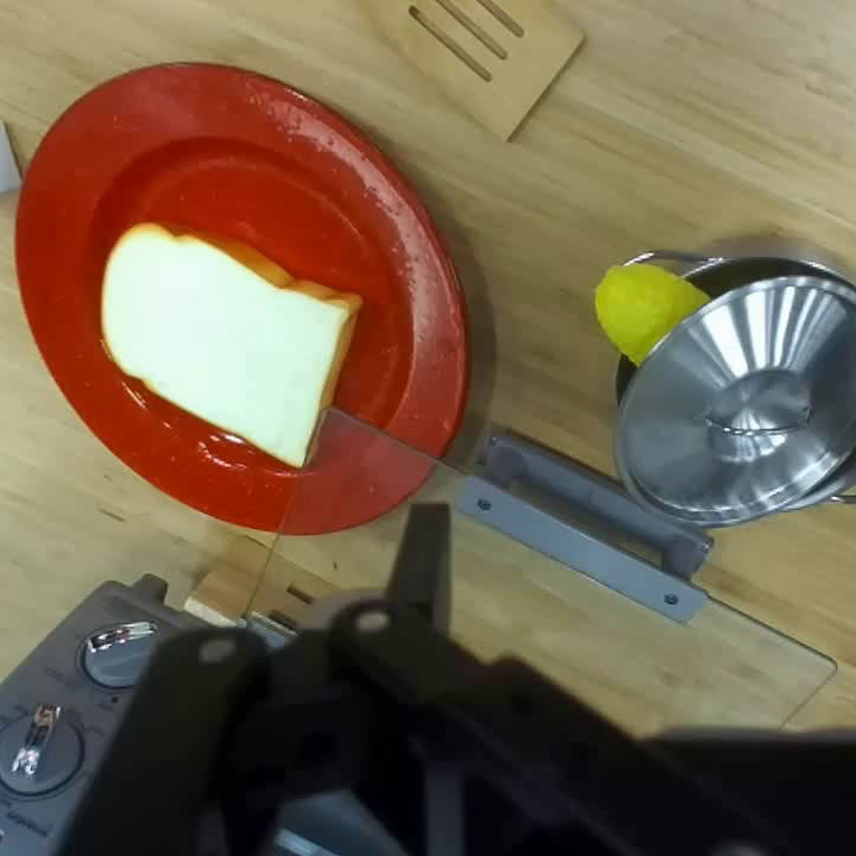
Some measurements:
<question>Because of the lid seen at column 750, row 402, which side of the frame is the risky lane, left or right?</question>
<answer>right</answer>
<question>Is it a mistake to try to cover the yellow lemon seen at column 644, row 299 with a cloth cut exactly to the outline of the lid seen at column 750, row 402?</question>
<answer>no</answer>
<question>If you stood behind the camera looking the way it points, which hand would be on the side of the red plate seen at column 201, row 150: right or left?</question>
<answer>left</answer>
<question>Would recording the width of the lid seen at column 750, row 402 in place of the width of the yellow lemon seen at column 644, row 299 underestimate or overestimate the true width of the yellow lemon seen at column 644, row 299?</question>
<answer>overestimate</answer>
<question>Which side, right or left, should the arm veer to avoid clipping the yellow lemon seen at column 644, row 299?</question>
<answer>left</answer>
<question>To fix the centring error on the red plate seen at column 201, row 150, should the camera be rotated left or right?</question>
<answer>left</answer>
